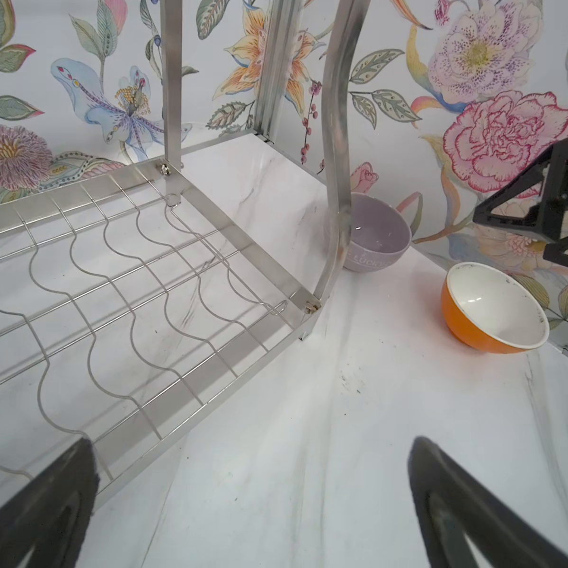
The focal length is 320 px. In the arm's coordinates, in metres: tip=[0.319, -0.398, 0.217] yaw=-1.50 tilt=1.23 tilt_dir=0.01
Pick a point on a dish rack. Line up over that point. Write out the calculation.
Dish rack: at (92, 306)
Spot straight below the gripper: (205, 544)
Error right in the picture ≈ -0.138 m
Error up in the picture ≈ 0.188 m
Picture right, in the arm's axes = (cos(yaw), sin(yaw)) = (cos(-1.50), sin(-1.50)) = (0.071, -0.997)
Picture up, in the arm's axes = (-sin(yaw), cos(yaw)) = (0.997, 0.071)
Move = error right * picture right + error up * picture up = -0.138 * (0.071, -0.997) + 0.188 * (0.997, 0.071) = (0.178, 0.151) m
Target = tip + move = (0.319, -0.398) + (0.178, 0.151) = (0.497, -0.247) m
Distance to move = sqrt(0.178^2 + 0.151^2) = 0.233 m
Already lined up (within 0.02 m)? 0.233 >= 0.02, so no
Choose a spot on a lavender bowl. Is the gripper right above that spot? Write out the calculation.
Lavender bowl: at (382, 235)
Spot straight below the gripper: (205, 544)
Error right in the picture ≈ 0.221 m
Error up in the picture ≈ 0.323 m
Picture right, in the arm's axes = (cos(yaw), sin(yaw)) = (cos(-1.50), sin(-1.50)) = (0.071, -0.997)
Picture up, in the arm's axes = (-sin(yaw), cos(yaw)) = (0.997, 0.071)
Move = error right * picture right + error up * picture up = 0.221 * (0.071, -0.997) + 0.323 * (0.997, 0.071) = (0.338, -0.197) m
Target = tip + move = (0.319, -0.398) + (0.338, -0.197) = (0.657, -0.595) m
Distance to move = sqrt(0.338^2 + (-0.197)^2) = 0.391 m
Lined up (within 0.02 m)? 0.391 >= 0.02, so no
